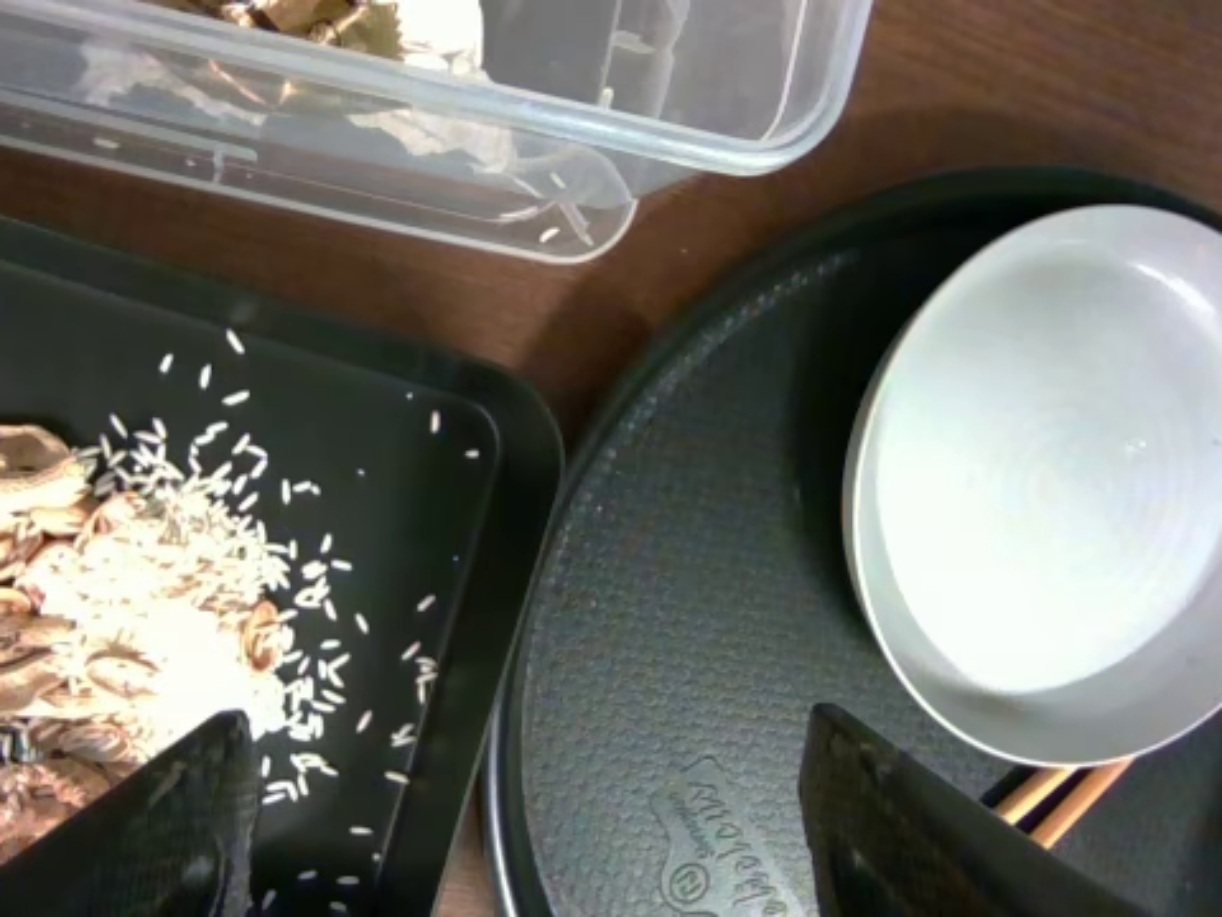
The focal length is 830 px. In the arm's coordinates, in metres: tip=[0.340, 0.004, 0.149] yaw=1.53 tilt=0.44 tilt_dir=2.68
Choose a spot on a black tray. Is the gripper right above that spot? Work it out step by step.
Black tray: pixel (696, 635)
Spot straight below the gripper: (432, 543)
Offset right in the image ≈ 0.085 m
Offset up in the image ≈ -0.033 m
Image right, in the arm's axes = (cos(yaw), sin(yaw)) = (cos(1.53), sin(1.53)) = (0.041, 0.999)
Image up, in the arm's axes = (-sin(yaw), cos(yaw)) = (-0.999, 0.041)
Move = offset right × image right + offset up × image up = 0.085 × (0.041, 0.999) + (-0.033) × (-0.999, 0.041) = (0.036, 0.084) m
Target = tip + move = (0.340, 0.004) + (0.036, 0.084) = (0.376, 0.088) m
Distance to move = √(0.036² + 0.084²) = 0.091 m
Lined up (within 0.02 m)? 0.091 ≥ 0.02, so no
